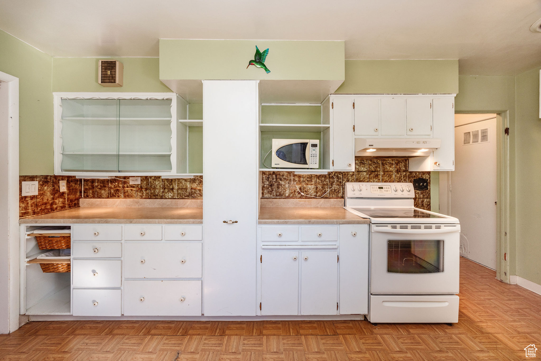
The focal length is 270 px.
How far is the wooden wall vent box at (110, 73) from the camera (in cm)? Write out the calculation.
Opposite edges: (110, 60), (110, 87)
Real size: about 24.5 cm
Size in the image = 87 - 60 = 27 px
Distance from the camera = focal length * real size / size in the image = 270 * 24.5 / 27 = 245.0 cm
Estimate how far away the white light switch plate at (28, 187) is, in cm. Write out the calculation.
Opposite edges: (21, 188), (37, 188)
Real size: about 14.0 cm
Size in the image = 37 - 21 = 16 px
Distance from the camera = focal length * real size / size in the image = 270 * 14.0 / 16 = 236.2 cm
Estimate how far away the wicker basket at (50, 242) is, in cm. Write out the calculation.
Opposite edges: (37, 242), (70, 241)
Real size: about 28.3 cm
Size in the image = sqrt((70 - 37)^2 + (242 - 241)^2) = 33 px
Distance from the camera = focal length * real size / size in the image = 270 * 28.3 / 33 = 231.5 cm
